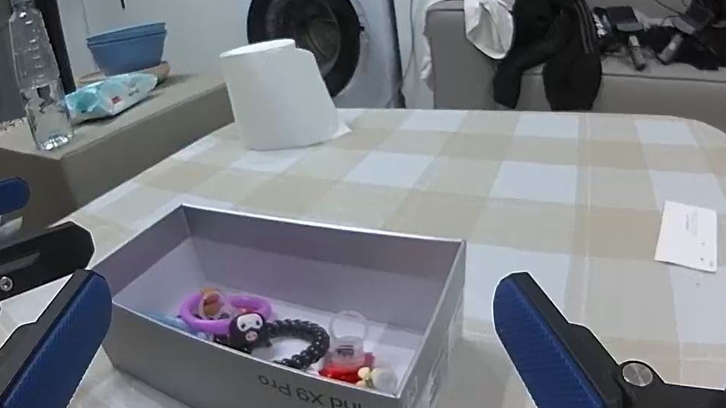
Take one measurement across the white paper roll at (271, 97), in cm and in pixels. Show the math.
Physical size ≈ 11.7 cm
Opposite edges: (232, 107), (324, 84)
Apparent size = √((324 - 232)² + (107 - 84)²) = 95 px
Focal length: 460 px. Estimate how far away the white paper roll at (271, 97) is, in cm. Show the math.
Distance from the camera = focal length · physical size / apparent size = 460 · 11.7 / 95 = 56.7 cm
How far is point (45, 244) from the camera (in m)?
0.141
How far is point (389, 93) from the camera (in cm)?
151.3
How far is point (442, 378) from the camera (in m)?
0.186
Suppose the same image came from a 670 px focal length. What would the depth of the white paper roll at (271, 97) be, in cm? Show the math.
Distance from the camera = focal length · physical size / apparent size = 670 · 11.7 / 95 = 82.5 cm
